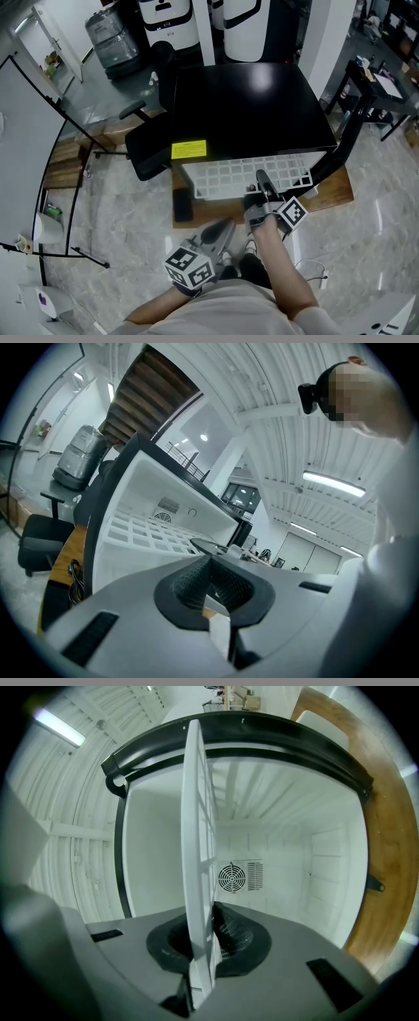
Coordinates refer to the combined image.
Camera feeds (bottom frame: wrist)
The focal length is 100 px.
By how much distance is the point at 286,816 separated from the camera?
212 millimetres

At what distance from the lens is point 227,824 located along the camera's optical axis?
28.8 centimetres

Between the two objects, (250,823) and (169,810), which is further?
(250,823)

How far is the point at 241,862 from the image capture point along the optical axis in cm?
28.7

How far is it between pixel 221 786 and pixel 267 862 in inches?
9.86

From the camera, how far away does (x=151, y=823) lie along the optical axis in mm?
150

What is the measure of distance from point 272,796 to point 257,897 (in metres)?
0.28

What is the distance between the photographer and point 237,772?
103mm

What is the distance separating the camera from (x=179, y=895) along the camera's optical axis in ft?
0.71

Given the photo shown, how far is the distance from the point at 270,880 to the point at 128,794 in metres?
0.39

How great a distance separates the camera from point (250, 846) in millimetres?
284

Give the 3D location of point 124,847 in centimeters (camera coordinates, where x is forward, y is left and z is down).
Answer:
(10.8, 11.6, -0.8)

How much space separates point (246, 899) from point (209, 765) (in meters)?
0.34

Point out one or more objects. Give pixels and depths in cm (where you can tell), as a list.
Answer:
- shelf [196, 857]
- fan grille [234, 876]: 28.7 cm

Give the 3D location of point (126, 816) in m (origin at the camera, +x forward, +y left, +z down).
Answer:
(0.108, 0.117, -0.051)

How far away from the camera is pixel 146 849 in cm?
14.2

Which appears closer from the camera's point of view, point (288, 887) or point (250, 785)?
point (250, 785)

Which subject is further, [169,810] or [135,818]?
[169,810]
